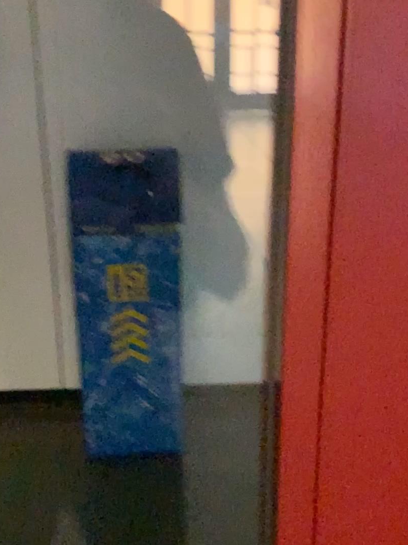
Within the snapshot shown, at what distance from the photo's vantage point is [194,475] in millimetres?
2804

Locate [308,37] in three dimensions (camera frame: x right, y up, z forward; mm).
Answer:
(44, 100, 357)

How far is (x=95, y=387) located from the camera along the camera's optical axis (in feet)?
3.58

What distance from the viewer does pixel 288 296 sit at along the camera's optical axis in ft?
1.32

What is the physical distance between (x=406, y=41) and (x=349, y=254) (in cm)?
10

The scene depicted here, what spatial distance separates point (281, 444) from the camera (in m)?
0.43

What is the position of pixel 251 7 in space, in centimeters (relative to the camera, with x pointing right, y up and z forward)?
(16, 93, 293)

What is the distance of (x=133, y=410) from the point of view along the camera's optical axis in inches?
43.8

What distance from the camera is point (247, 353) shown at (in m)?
3.29

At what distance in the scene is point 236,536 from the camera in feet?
8.16

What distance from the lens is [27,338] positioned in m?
1.04

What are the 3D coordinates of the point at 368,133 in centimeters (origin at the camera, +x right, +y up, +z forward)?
(7, 6, 37)

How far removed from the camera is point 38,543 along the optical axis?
2.42 m
